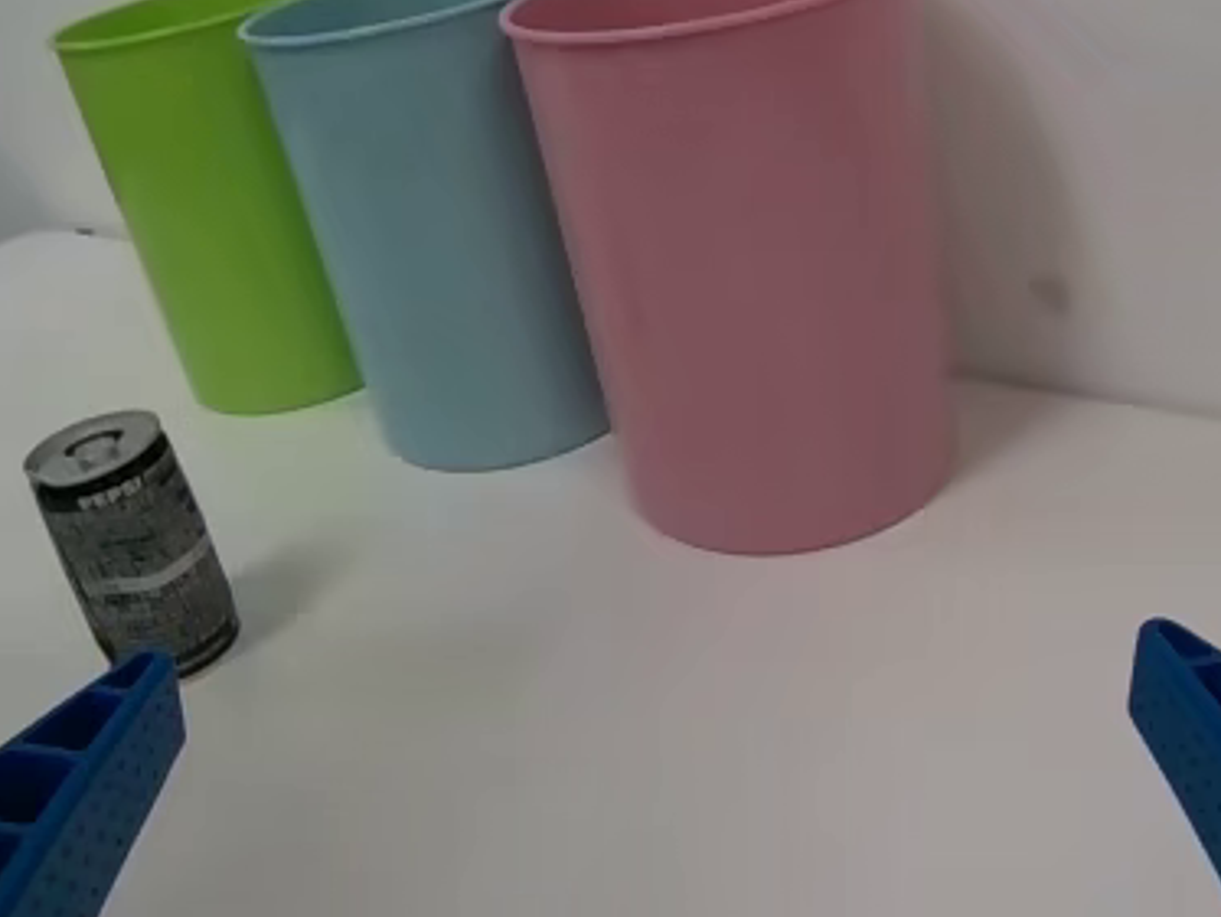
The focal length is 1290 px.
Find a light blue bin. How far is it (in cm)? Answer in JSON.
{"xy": [439, 203], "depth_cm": 56.8}
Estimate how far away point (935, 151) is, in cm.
58.6
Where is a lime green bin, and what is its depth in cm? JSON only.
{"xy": [204, 187], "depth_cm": 67.1}
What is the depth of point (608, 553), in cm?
54.8
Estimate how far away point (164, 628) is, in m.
0.510
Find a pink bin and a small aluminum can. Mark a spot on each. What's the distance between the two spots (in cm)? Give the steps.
Pink bin: pixel (749, 226), depth ≈ 46.1 cm
Small aluminum can: pixel (138, 540), depth ≈ 49.5 cm
Offset across the image ≈ 26.1 cm
Depth offset = 49.5 - 46.1 = 3.4 cm
Distance = √(offset across the image² + depth offset²) = √(26.1² + 3.4²) = 26.3 cm
